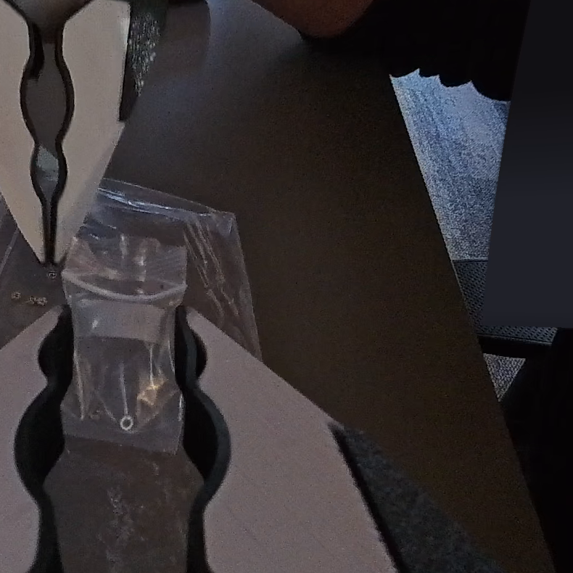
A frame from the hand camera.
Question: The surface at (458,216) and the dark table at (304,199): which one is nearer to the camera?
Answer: The dark table at (304,199).

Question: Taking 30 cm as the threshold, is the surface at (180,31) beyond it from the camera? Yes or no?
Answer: Yes

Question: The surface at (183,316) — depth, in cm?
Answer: I'd say 12.9 cm.

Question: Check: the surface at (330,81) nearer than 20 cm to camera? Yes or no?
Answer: No

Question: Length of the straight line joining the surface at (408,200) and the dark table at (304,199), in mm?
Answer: Estimated: 64 mm.

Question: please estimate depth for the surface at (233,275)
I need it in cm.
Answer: I'd say 28.3 cm.

